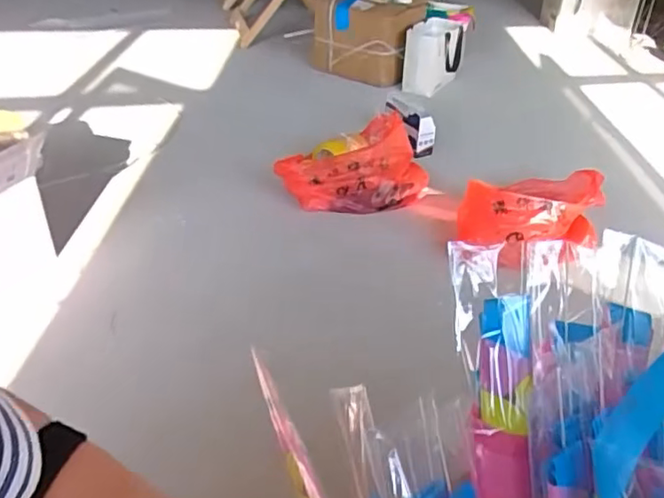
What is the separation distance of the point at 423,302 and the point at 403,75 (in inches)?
53.38

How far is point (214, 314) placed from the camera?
1468 mm

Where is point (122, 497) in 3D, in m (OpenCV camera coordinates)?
(-0.099, 0.117, 0.305)

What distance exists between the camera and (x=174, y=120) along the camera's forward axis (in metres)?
2.31

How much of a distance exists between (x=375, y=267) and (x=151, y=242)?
58.2 cm

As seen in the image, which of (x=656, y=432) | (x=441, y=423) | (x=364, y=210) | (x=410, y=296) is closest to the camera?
(x=656, y=432)

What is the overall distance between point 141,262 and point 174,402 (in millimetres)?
428

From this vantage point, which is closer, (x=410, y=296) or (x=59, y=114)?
(x=410, y=296)

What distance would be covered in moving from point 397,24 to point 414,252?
1.40 m

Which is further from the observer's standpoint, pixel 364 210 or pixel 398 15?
pixel 398 15

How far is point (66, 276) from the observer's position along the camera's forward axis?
1.47m

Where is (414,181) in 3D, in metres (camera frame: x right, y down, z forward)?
(0.250, -0.206, 1.826)

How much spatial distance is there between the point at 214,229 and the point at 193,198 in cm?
17.5

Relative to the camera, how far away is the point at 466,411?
0.52 metres

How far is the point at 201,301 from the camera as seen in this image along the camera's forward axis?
58.81 inches

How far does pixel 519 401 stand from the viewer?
524mm

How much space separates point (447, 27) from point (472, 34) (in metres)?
0.11

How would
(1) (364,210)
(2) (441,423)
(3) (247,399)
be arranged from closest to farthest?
(2) (441,423)
(3) (247,399)
(1) (364,210)

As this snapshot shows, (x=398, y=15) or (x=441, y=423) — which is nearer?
(x=441, y=423)

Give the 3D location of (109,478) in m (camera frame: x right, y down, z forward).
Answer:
(-0.107, 0.111, 0.313)

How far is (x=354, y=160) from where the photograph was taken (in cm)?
179.9

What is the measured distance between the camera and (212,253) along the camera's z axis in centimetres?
161.2

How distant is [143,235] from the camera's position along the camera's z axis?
164.2cm
